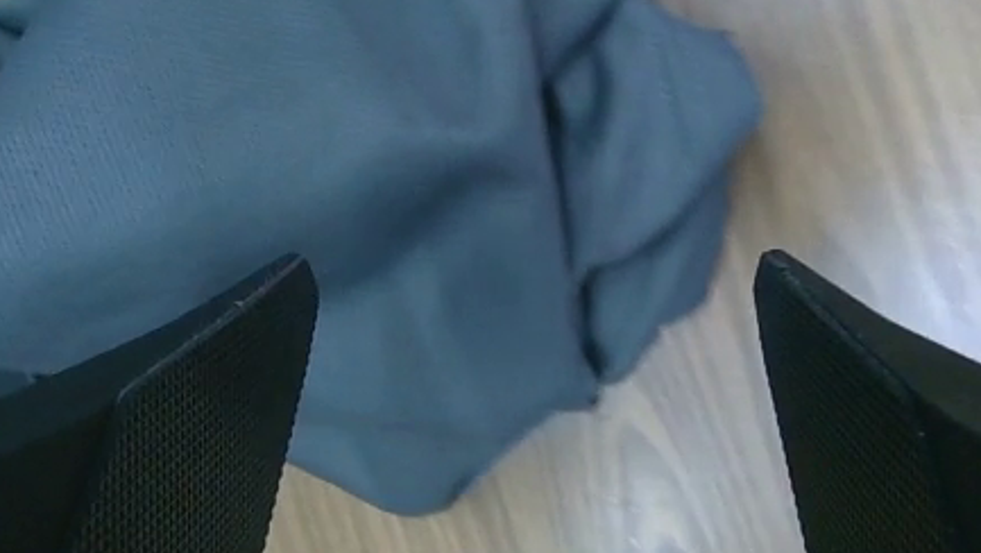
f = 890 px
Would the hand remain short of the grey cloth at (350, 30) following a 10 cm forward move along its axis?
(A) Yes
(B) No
B
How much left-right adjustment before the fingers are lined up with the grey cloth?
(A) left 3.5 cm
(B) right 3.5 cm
A
